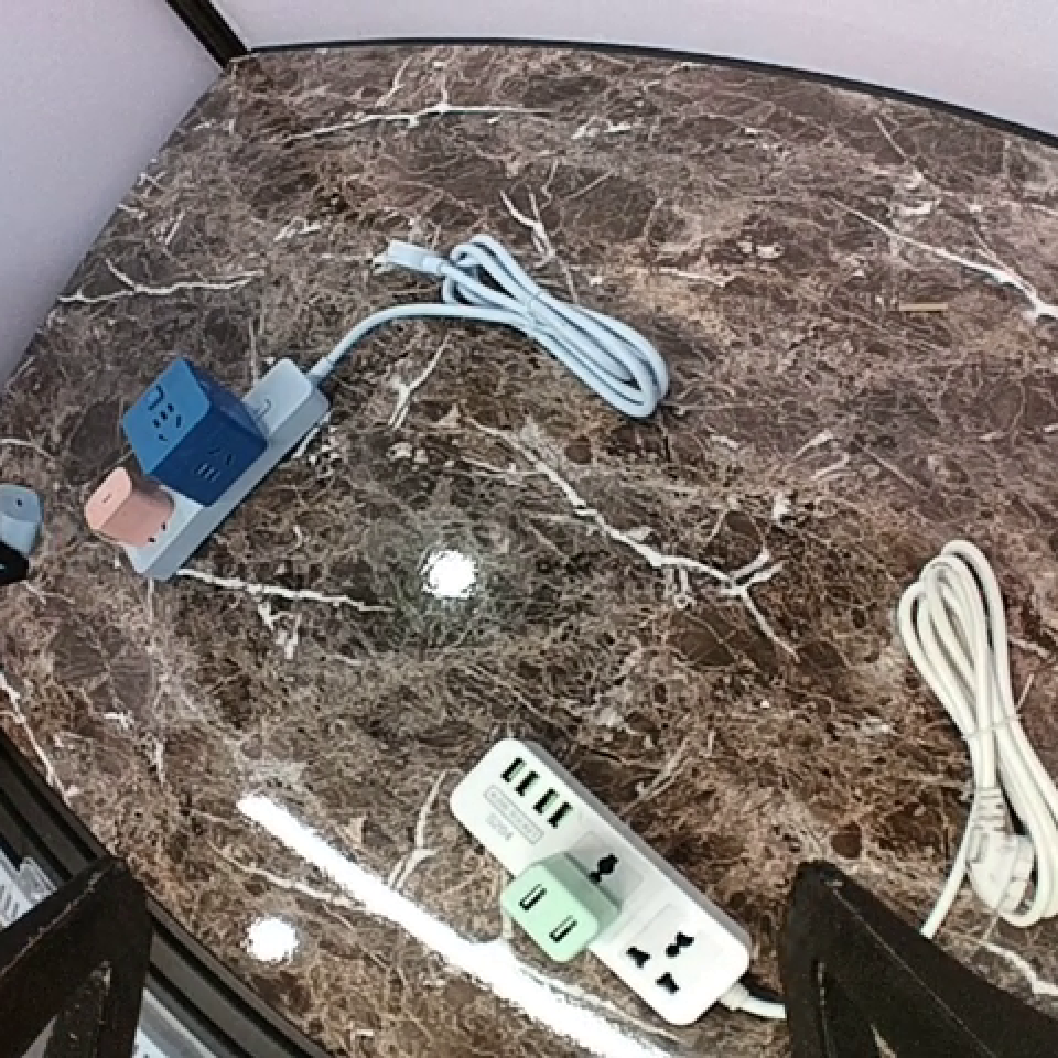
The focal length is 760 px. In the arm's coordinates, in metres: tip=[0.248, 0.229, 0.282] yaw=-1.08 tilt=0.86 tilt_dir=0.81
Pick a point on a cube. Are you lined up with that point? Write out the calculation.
Cube: at (184, 430)
Going straight down, the gripper lands at: (670, 827)
Offset right in the picture ≈ -0.244 m
Offset up in the picture ≈ 0.216 m
Picture right, in the arm's axes = (cos(yaw), sin(yaw)) = (cos(-1.08), sin(-1.08)) = (0.471, -0.882)
Picture up, in the arm's axes = (-sin(yaw), cos(yaw)) = (0.882, 0.471)
Move = offset right × picture right + offset up × picture up = -0.244 × (0.471, -0.882) + 0.216 × (0.882, 0.471) = (0.076, 0.317) m
Target = tip + move = (0.248, 0.229) + (0.076, 0.317) = (0.324, 0.546) m
Distance to move = √(0.076² + 0.317²) = 0.326 m
Lined up (within 0.02 m)? 0.326 ≥ 0.02, so no
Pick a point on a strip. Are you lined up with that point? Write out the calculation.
Strip: at (283, 408)
Going straight down, the gripper lands at: (670, 827)
Offset right in the picture ≈ -0.216 m
Offset up in the picture ≈ 0.254 m
Picture right, in the arm's axes = (cos(yaw), sin(yaw)) = (cos(-1.08), sin(-1.08)) = (0.471, -0.882)
Picture up, in the arm's axes = (-sin(yaw), cos(yaw)) = (0.882, 0.471)
Move = offset right × picture right + offset up × picture up = -0.216 × (0.471, -0.882) + 0.254 × (0.882, 0.471) = (0.122, 0.310) m
Target = tip + move = (0.248, 0.229) + (0.122, 0.310) = (0.370, 0.539) m
Distance to move = √(0.122² + 0.310²) = 0.333 m
Lined up (within 0.02 m)? 0.333 ≥ 0.02, so no
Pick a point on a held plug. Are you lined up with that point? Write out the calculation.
Held plug: at (16, 519)
Going straight down, the gripper lands at: (670, 827)
Offset right in the picture ≈ -0.346 m
Offset up in the picture ≈ 0.165 m
Picture right, in the arm's axes = (cos(yaw), sin(yaw)) = (cos(-1.08), sin(-1.08)) = (0.471, -0.882)
Picture up, in the arm's axes = (-sin(yaw), cos(yaw)) = (0.882, 0.471)
Move = offset right × picture right + offset up × picture up = -0.346 × (0.471, -0.882) + 0.165 × (0.882, 0.471) = (-0.017, 0.383) m
Target = tip + move = (0.248, 0.229) + (-0.017, 0.383) = (0.231, 0.612) m
Distance to move = √((-0.017)² + 0.383²) = 0.383 m
Lined up (within 0.02 m)? 0.383 ≥ 0.02, so no
